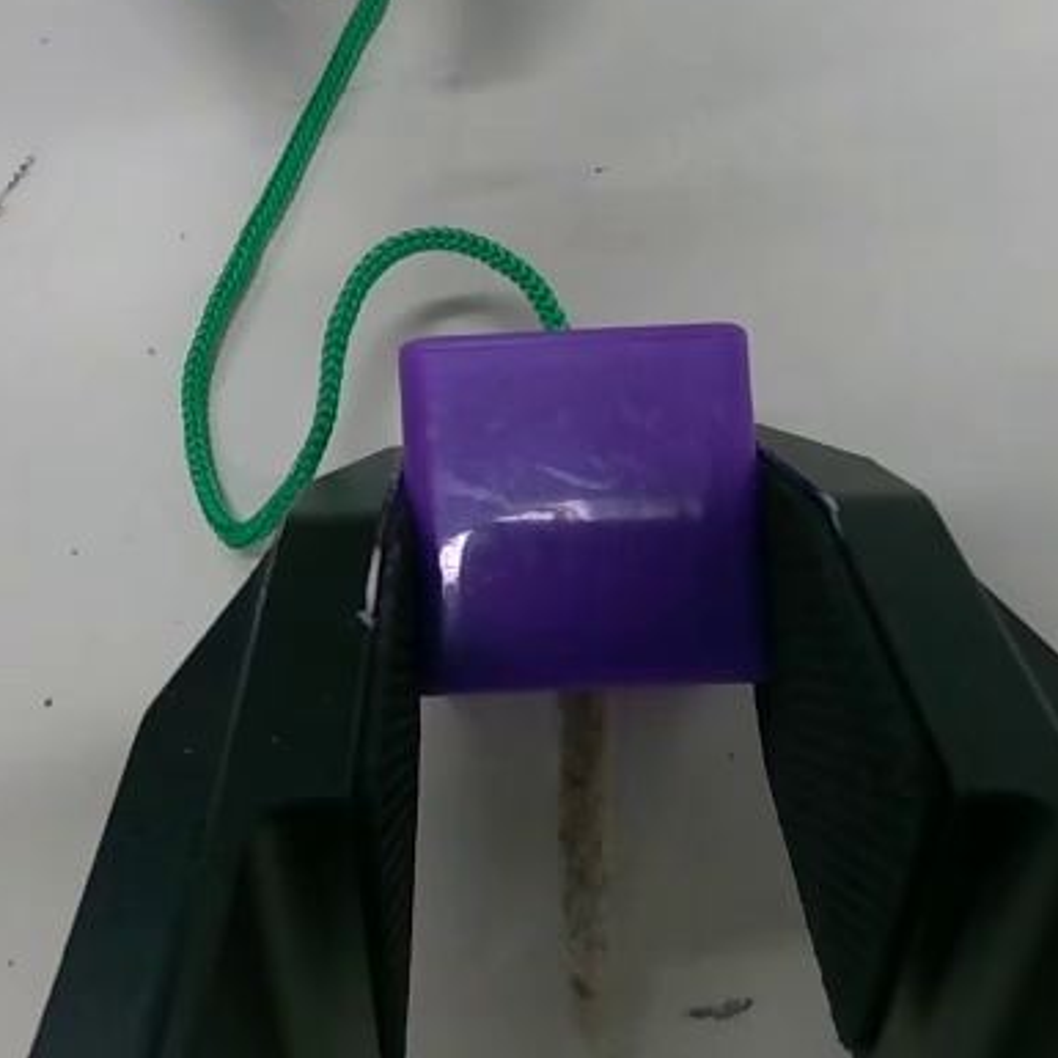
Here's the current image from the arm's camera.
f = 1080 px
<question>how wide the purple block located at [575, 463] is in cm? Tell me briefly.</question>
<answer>Something like 2.6 centimeters.</answer>
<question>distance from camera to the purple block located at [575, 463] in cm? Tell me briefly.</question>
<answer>8.5 centimeters, roughly.</answer>
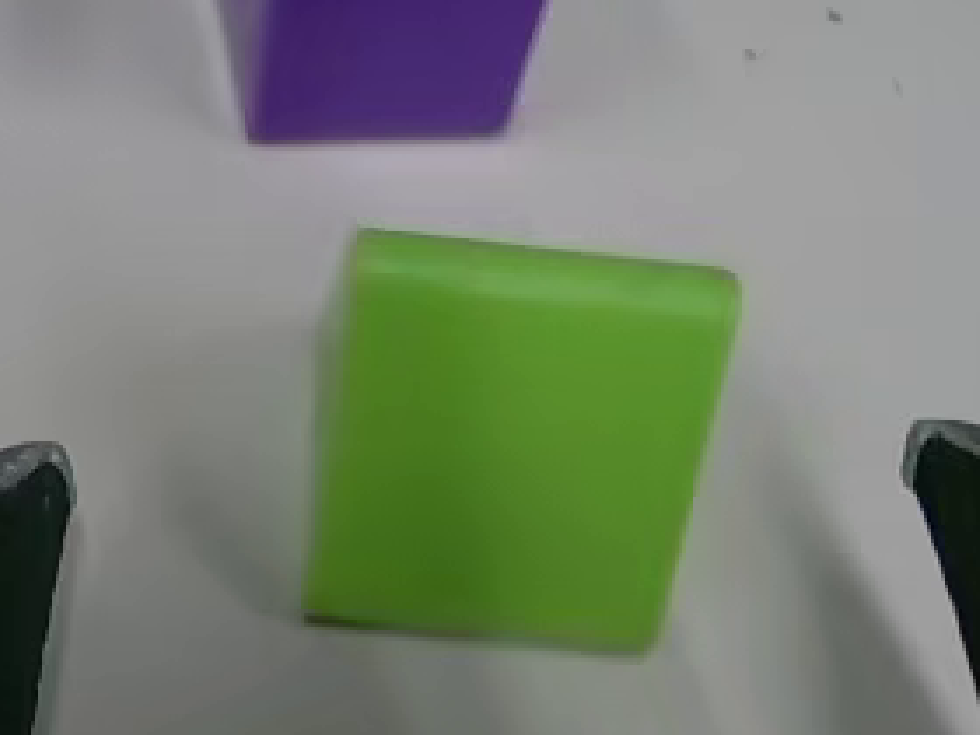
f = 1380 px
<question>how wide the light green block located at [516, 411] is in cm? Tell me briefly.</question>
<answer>Something like 3.2 centimeters.</answer>
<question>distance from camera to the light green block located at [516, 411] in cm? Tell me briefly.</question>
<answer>11.2 centimeters, roughly.</answer>
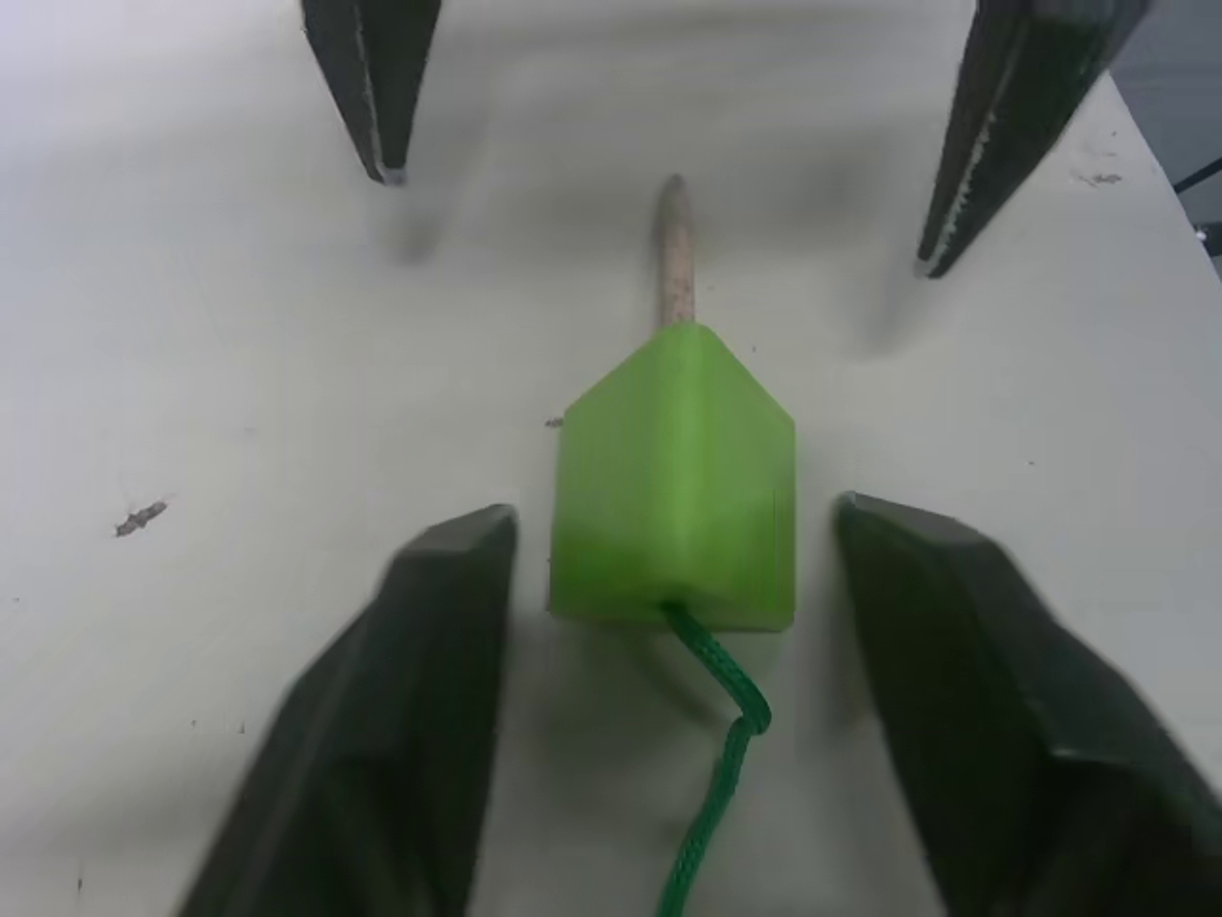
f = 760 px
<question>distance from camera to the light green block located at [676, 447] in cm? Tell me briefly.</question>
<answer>7.6 centimeters, roughly.</answer>
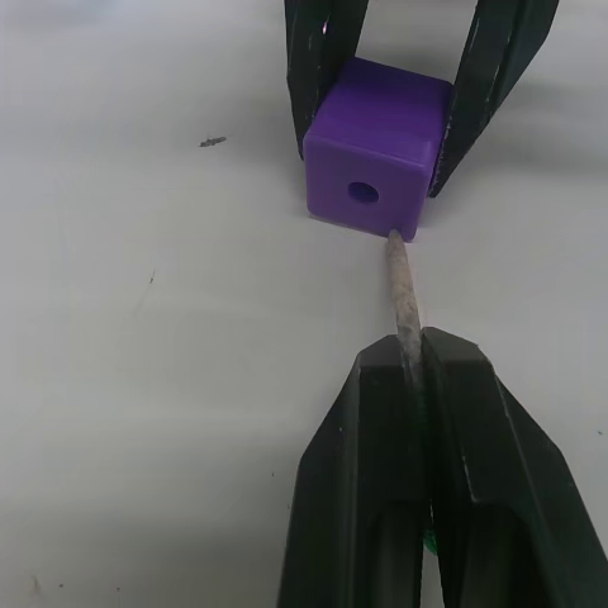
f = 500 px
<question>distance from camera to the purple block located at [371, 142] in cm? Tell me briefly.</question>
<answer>10.6 centimeters, roughly.</answer>
